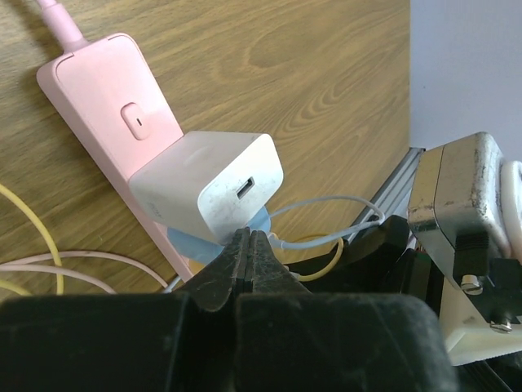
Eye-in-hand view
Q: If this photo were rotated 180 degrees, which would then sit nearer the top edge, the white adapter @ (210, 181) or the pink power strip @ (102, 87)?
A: the white adapter
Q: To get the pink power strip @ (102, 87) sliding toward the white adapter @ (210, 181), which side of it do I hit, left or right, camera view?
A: left
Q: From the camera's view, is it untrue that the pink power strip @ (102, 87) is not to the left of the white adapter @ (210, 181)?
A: yes
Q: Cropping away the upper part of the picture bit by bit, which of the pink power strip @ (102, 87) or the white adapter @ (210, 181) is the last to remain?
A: the white adapter
